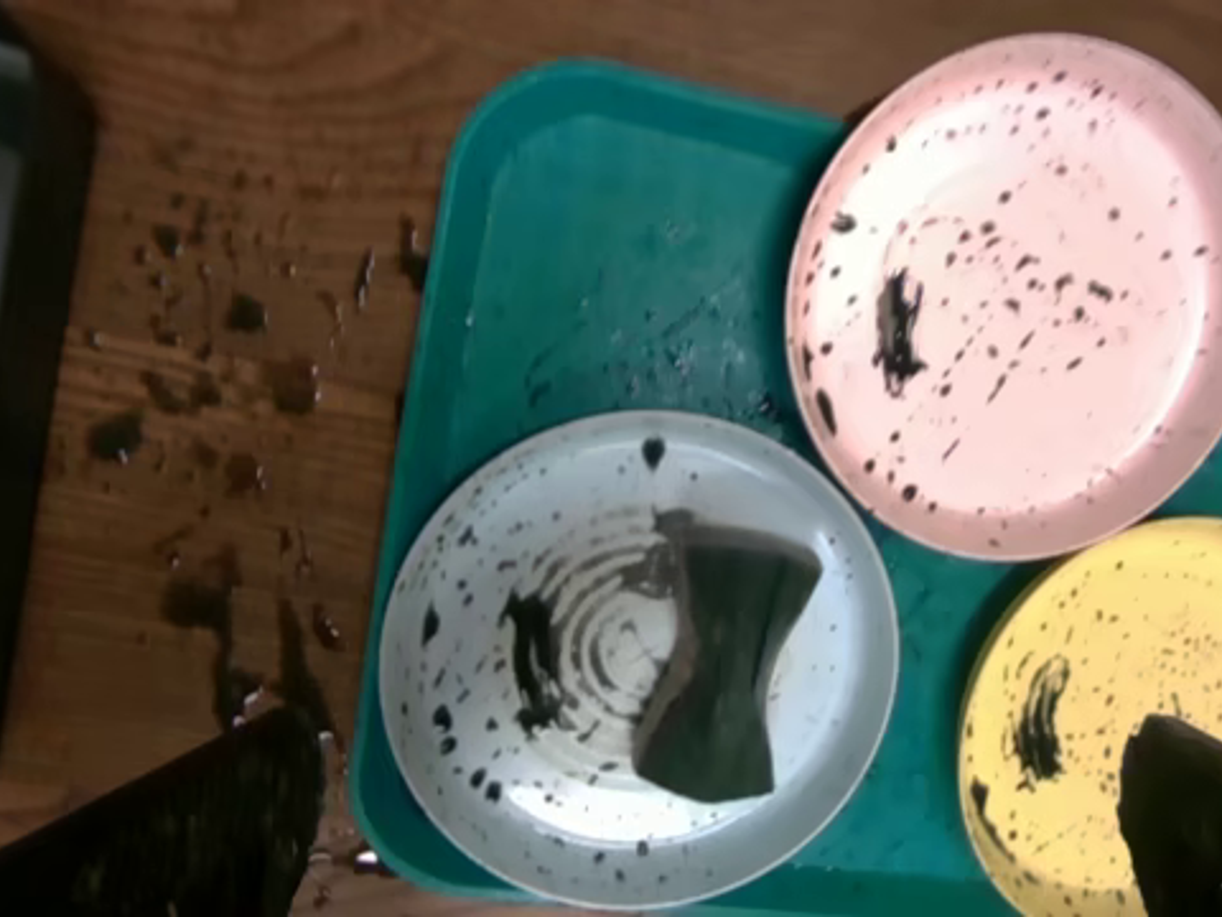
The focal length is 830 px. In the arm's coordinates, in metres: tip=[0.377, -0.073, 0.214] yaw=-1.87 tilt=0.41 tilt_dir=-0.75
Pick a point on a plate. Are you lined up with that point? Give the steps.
Plate: at (1029, 276)
Going straight down, the gripper lands at: (613, 499)
Gap right in the image ≈ 0.154 m
Gap up in the image ≈ 0.083 m
Image right, in the arm's axes = (cos(yaw), sin(yaw)) = (cos(-1.87), sin(-1.87)) = (-0.295, -0.956)
Image up, in the arm's axes = (-sin(yaw), cos(yaw)) = (0.956, -0.295)
Move = gap right × image right + gap up × image up = 0.154 × (-0.295, -0.956) + 0.083 × (0.956, -0.295) = (0.034, -0.172) m
Goal = tip + move = (0.377, -0.073) + (0.034, -0.172) = (0.411, -0.245) m
Length of the move = √(0.034² + (-0.172)²) = 0.175 m
Lined up (within 0.02 m)? 0.175 ≥ 0.02, so no
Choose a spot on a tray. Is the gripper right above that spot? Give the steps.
Tray: at (632, 177)
Going straight down, the gripper lands at: (613, 499)
Gap right in the image ≈ 0.007 m
Gap up in the image ≈ 0.115 m
Image right, in the arm's axes = (cos(yaw), sin(yaw)) = (cos(-1.87), sin(-1.87)) = (-0.295, -0.956)
Image up, in the arm's axes = (-sin(yaw), cos(yaw)) = (0.956, -0.295)
Move = gap right × image right + gap up × image up = 0.007 × (-0.295, -0.956) + 0.115 × (0.956, -0.295) = (0.108, -0.041) m
Goal = tip + move = (0.377, -0.073) + (0.108, -0.041) = (0.485, -0.114) m
Length of the move = √(0.108² + (-0.041)²) = 0.116 m
Lined up (within 0.02 m)? 0.116 ≥ 0.02, so no
